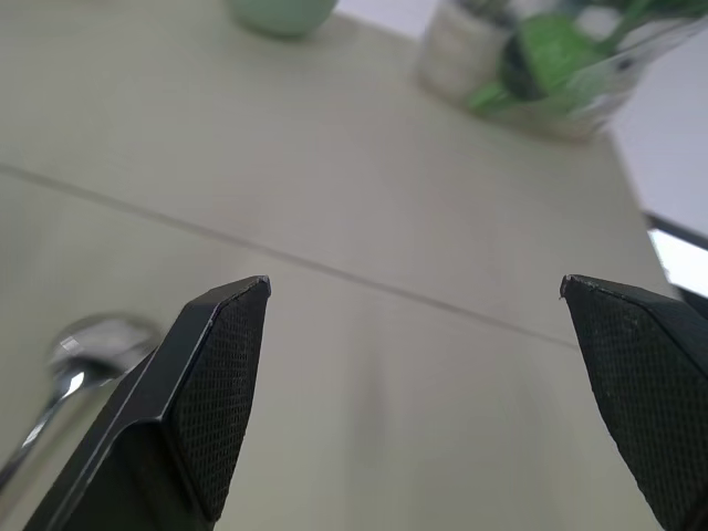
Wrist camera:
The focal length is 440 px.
viewer distance to the surface at (x=231, y=345) (meters):
0.08
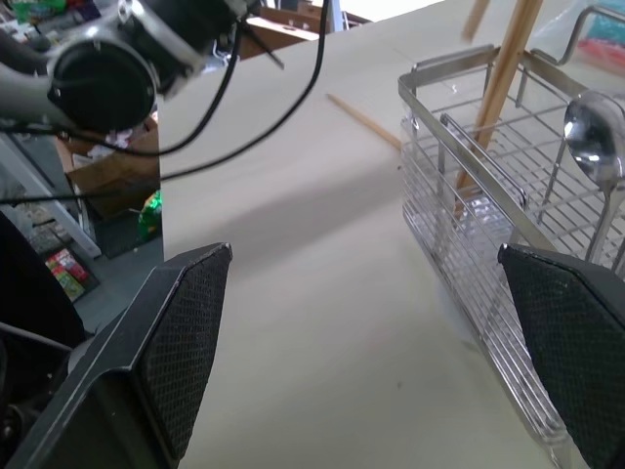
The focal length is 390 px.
viewer distance to the surface at (x=508, y=258) (meters):
0.10
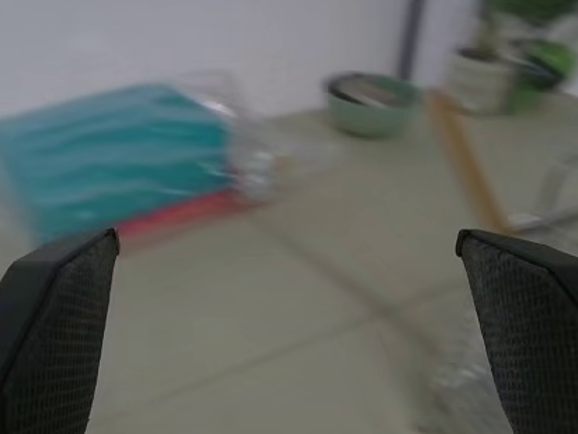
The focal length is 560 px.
viewer distance to the surface at (x=229, y=107) (meters):
0.65
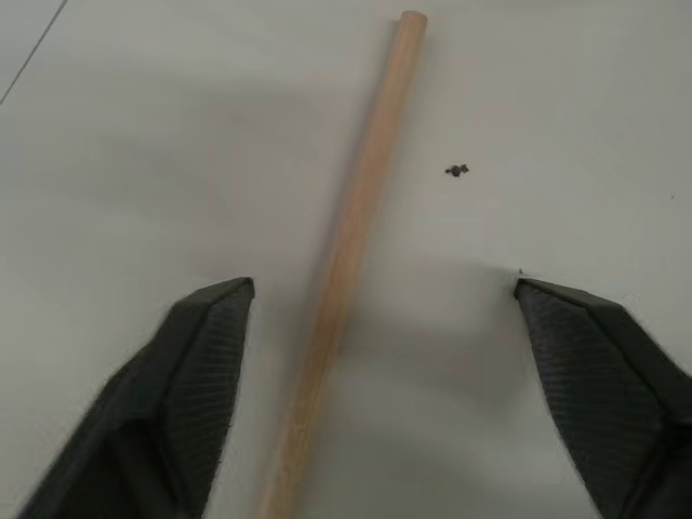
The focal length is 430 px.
viewer distance to the surface at (x=603, y=309) (meters):
0.08
